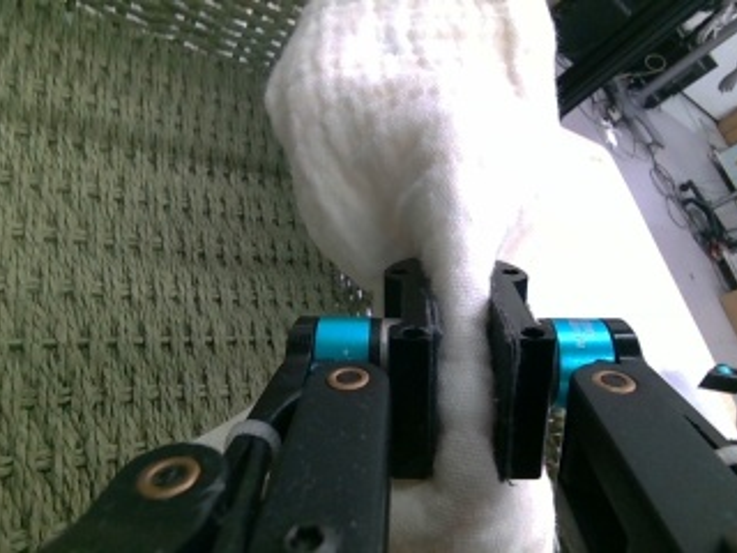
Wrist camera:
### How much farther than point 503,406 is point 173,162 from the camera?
about 19.1 cm

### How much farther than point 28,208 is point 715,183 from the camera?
about 352.9 cm

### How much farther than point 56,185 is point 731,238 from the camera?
about 293.5 cm

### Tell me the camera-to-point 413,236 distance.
about 11.0 cm

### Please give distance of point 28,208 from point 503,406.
about 22.2 cm

